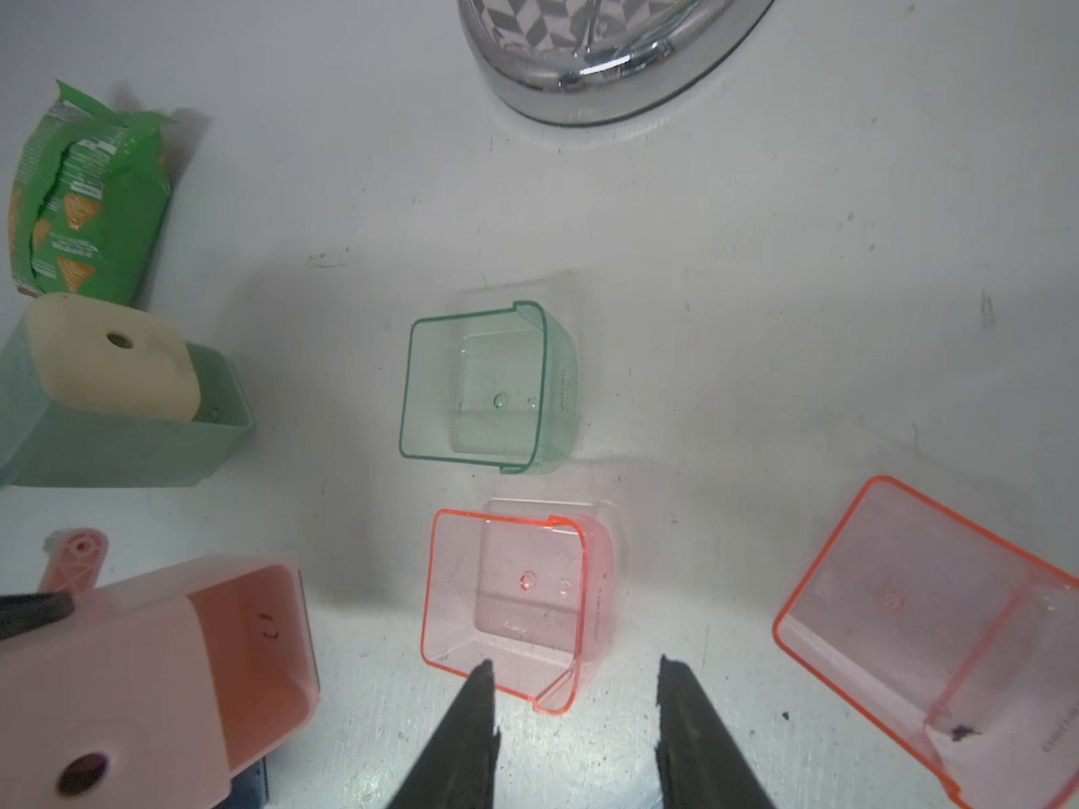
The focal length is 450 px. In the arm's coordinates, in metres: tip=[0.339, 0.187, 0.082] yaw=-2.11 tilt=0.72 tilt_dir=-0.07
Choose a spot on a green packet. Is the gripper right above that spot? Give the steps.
Green packet: pixel (89, 192)
Where the gripper would land: (631, 605)
Offset right in the image ≈ -0.308 m
Offset up in the image ≈ 0.199 m
Image right, in the arm's axes = (cos(yaw), sin(yaw)) = (cos(-2.11), sin(-2.11)) = (-0.513, -0.858)
Image up, in the arm's axes = (-sin(yaw), cos(yaw)) = (0.858, -0.513)
Move = offset right · image right + offset up · image up = -0.308 · (-0.513, -0.858) + 0.199 · (0.858, -0.513) = (0.329, 0.162) m
Goal = tip + move = (0.339, 0.187) + (0.329, 0.162) = (0.668, 0.349) m
Distance to move = √(0.329² + 0.162²) = 0.367 m
Lined up (within 0.02 m)? 0.367 ≥ 0.02, so no
